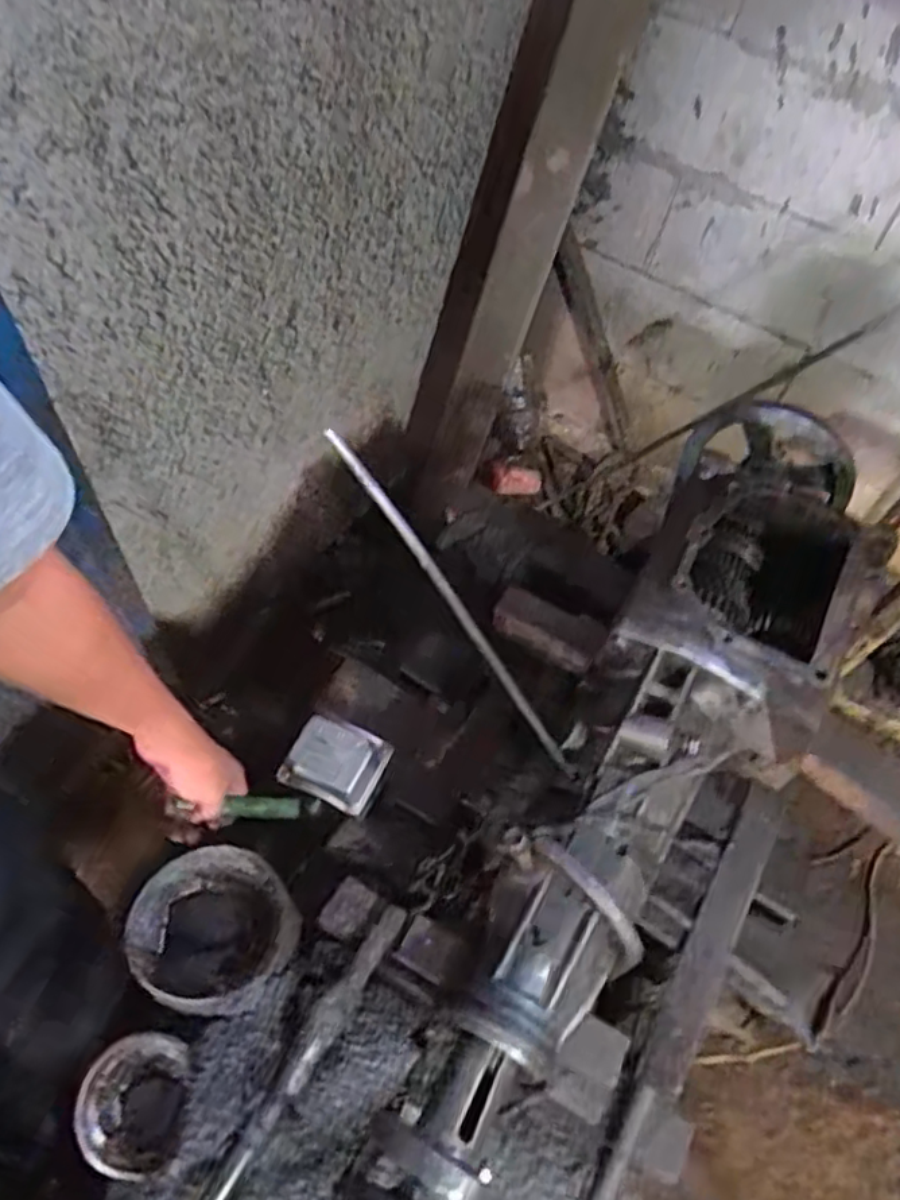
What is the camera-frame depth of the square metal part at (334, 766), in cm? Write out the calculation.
Edge pixels: (292, 744), (378, 785)
Actual size across the view ≈ 8.7 cm
Size in pixels = √((378 - 292)² + (785 - 744)²) = 95 px
Focal length ≈ 770 px
Depth = focal length · actual size / size in pixels = 770 · 8.7 / 95 = 70.5 cm
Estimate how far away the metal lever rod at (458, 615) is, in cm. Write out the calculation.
Edge pixels: (330, 428), (571, 772)
Actual size across the view ≈ 26.6 cm
Size in pixels = √((571 - 330)² + (772 - 428)²) = 420 px
Depth = focal length · actual size / size in pixels = 770 · 26.6 / 420 = 48.8 cm
